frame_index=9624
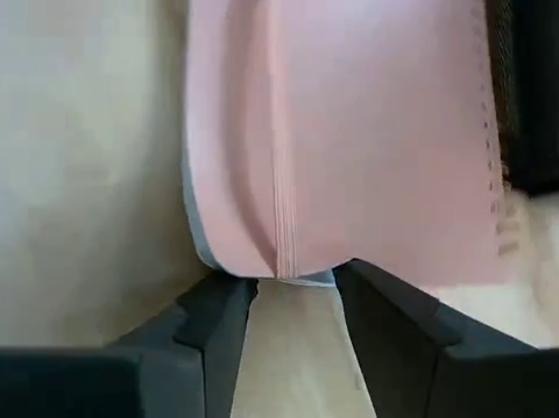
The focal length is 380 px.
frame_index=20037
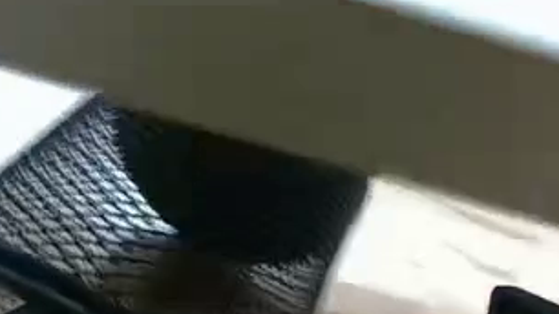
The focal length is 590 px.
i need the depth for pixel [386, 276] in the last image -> Somewhere near 22.0 cm.
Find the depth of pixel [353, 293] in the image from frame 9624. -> 9.5 cm.
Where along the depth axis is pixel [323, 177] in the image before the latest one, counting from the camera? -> Somewhere near 12.5 cm.
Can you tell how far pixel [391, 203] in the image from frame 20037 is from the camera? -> Close to 25.1 cm.
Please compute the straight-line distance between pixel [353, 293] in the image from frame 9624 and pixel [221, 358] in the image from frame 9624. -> Just about 3.8 cm.
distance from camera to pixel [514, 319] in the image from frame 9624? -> Estimated at 16.2 cm.
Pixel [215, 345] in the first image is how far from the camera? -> 6.5 cm or so.
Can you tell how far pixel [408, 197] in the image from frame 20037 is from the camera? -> About 25.8 cm.
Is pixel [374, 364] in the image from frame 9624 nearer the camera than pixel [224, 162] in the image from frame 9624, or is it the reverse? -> Pixel [374, 364] in the image from frame 9624 is nearer the lens.
